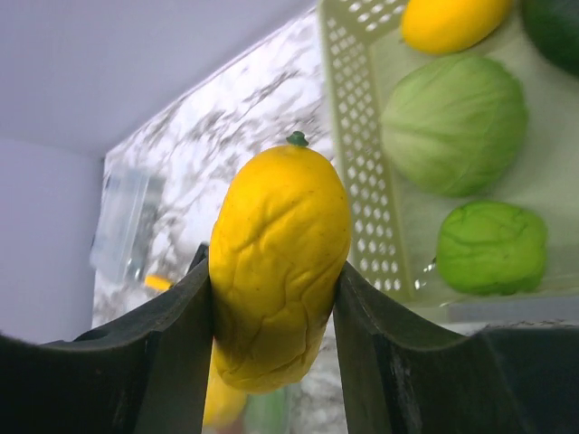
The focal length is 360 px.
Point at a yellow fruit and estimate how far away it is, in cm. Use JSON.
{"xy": [282, 234], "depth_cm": 10.4}
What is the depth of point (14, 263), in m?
0.706
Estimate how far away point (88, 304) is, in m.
0.790
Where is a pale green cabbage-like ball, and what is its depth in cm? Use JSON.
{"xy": [491, 250], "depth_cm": 21.8}
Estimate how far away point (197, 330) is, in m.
0.100
